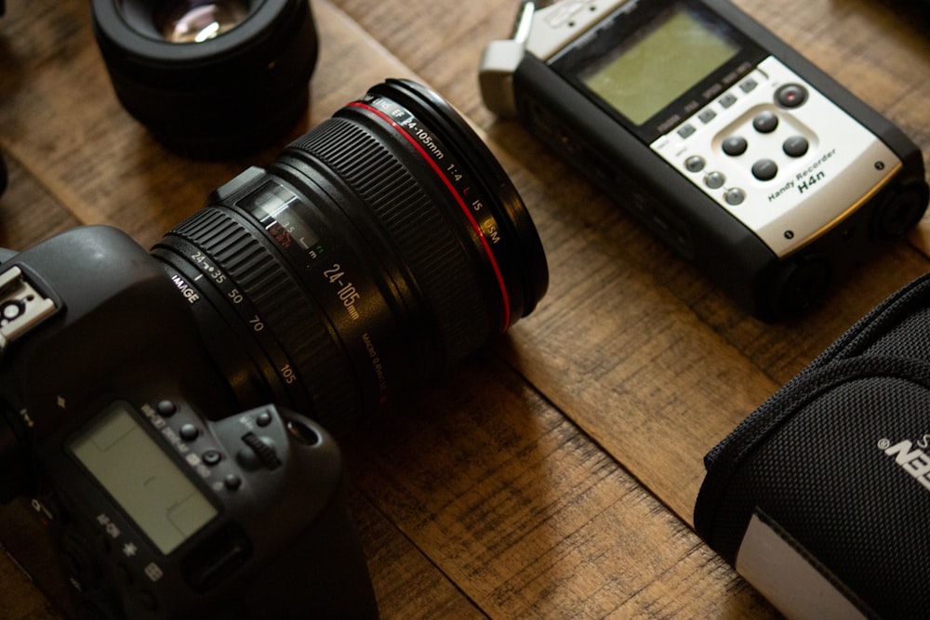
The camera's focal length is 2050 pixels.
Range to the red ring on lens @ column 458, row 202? Approximately 61.6cm.
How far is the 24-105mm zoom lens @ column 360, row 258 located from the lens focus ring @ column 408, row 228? Around 1.7cm, point to point.
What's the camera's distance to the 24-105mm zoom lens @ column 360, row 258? The depth is 60.6cm.
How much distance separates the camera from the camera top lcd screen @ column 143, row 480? I'd say 54.7cm.
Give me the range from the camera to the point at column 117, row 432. Approximately 55.3cm.
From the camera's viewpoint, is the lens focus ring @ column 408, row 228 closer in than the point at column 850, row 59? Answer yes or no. yes
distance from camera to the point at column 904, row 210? About 65.4cm.
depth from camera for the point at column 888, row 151 I'd estimate 64.5cm.
